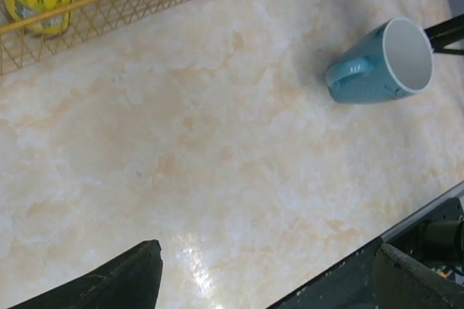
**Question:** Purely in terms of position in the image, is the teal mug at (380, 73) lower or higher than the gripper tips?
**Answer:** higher

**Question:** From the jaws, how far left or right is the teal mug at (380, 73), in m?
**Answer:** right 0.121

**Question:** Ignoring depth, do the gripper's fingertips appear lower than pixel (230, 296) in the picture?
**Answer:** no

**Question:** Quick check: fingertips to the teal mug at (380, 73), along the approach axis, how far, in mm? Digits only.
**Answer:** 291

